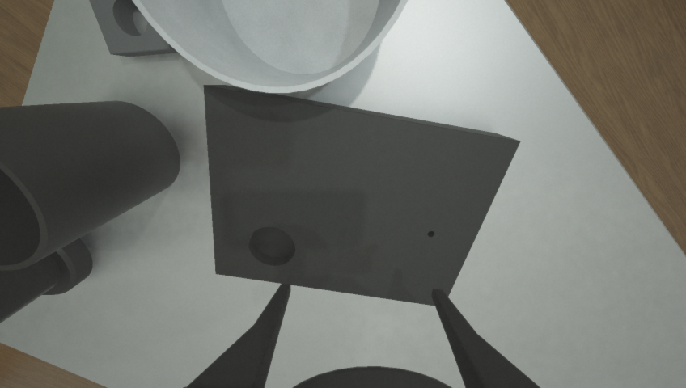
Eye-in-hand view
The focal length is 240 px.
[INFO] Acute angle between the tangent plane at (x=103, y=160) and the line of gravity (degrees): 0 deg
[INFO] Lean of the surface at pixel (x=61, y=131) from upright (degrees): 0 deg
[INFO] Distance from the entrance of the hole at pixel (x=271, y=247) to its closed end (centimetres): 1.2 cm
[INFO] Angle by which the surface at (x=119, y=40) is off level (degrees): 0 deg
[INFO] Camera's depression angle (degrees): 66 deg
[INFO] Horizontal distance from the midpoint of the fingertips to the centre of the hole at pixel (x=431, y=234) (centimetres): 6.0 cm
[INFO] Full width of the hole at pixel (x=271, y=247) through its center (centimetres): 4.0 cm
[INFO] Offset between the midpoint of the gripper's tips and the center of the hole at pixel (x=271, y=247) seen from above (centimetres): 7.6 cm
